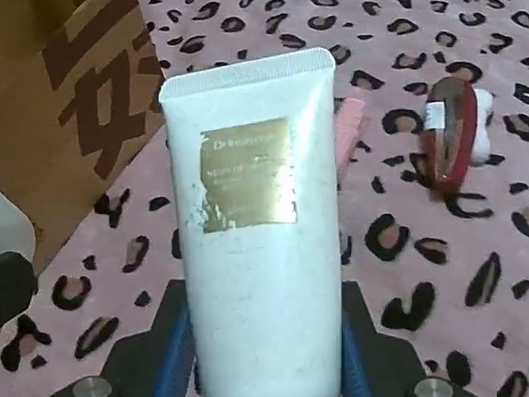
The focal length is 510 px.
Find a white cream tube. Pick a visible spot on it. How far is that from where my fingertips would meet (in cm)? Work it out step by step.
Where the fingertips would meet: at (264, 299), depth ≈ 12.9 cm
White cream tube: at (250, 128), depth ≈ 11.4 cm
Ahead = object depth - fingertip depth = 11.4 - 12.9 = -1.5 cm
Right of the fingertips ≈ -0.3 cm
Down from the fingertips ≈ -4.4 cm
Straight-line distance = √(ahead² + right² + down²) = √((-1.5)² + (-0.3)² + (-4.4)²) = 4.7 cm
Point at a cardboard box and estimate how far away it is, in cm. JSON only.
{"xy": [31, 84], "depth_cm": 30.6}
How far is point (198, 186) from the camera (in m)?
0.112
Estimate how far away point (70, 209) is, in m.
0.395
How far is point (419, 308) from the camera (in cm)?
32.1
